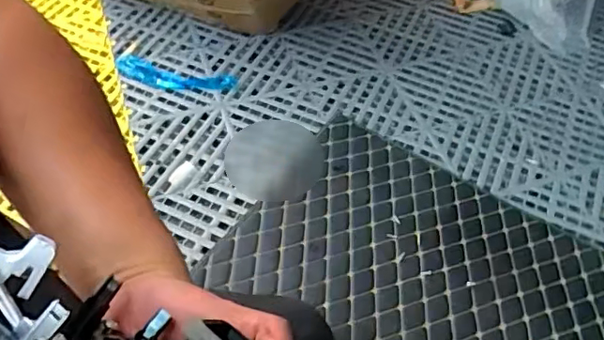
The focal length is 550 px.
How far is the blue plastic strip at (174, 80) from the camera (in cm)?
123.7
